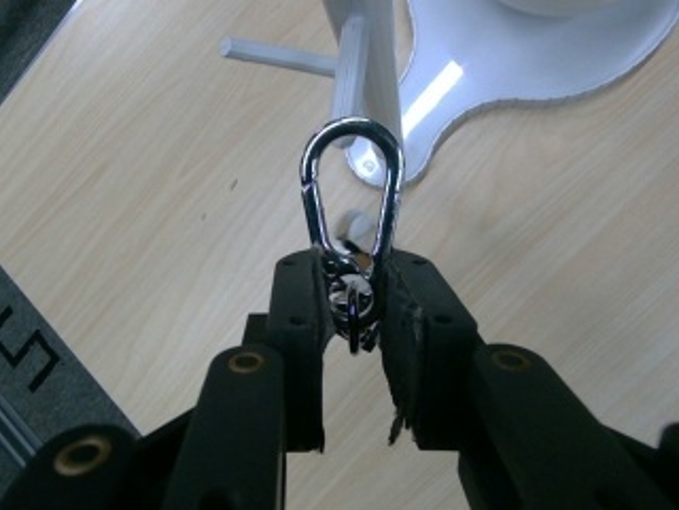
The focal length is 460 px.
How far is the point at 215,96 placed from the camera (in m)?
0.344

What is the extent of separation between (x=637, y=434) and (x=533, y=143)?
0.638ft

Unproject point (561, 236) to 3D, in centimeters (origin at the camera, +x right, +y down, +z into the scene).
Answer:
(14.3, -1.2, 30.5)

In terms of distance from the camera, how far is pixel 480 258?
31.2 cm

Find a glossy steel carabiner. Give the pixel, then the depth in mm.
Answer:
(353, 196), 326 mm

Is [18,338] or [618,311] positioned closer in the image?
[618,311]

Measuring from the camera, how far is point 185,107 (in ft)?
1.141

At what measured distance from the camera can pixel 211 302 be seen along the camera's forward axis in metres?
0.340

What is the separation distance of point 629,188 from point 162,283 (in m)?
0.329

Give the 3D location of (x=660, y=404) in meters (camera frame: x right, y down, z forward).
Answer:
(0.198, 0.093, 0.294)

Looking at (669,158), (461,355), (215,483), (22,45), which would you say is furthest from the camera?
(22,45)

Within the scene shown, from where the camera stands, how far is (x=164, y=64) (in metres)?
0.352

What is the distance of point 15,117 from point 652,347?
0.505m

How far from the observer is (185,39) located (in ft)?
1.148

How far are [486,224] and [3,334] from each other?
48.87 inches

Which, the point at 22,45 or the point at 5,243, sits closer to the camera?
the point at 5,243

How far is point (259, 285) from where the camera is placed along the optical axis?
1.099ft

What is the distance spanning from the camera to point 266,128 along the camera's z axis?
337mm
